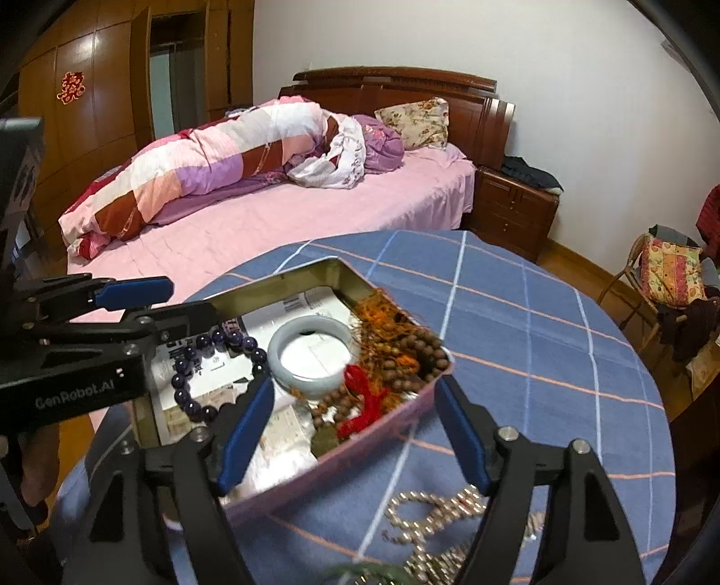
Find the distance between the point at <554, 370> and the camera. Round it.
about 21 centimetres
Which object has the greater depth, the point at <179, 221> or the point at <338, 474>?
the point at <179, 221>
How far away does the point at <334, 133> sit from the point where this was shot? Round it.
about 96 centimetres
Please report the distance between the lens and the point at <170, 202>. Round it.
about 70 centimetres
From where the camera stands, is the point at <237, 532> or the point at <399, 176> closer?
the point at <237, 532>
